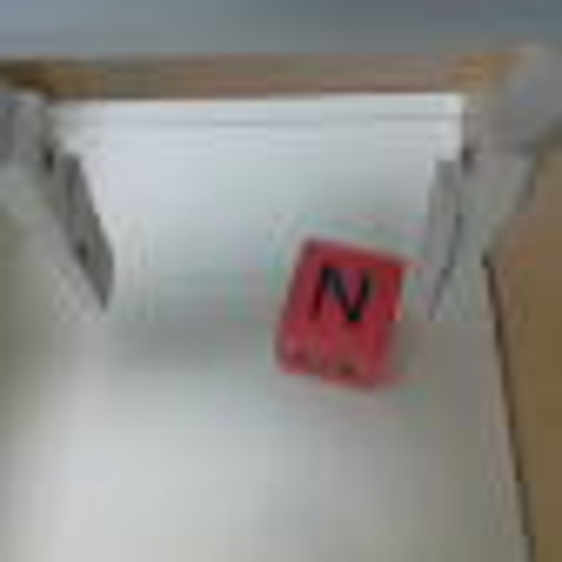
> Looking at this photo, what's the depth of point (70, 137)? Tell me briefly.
It's about 10.9 in away.
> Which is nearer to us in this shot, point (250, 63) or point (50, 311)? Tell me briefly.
That would be point (50, 311).
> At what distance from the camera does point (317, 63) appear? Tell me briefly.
11.3 in.
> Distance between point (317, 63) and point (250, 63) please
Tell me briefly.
Best guess: 1.1 in.
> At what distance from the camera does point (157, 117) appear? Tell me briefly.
Around 11.0 in.
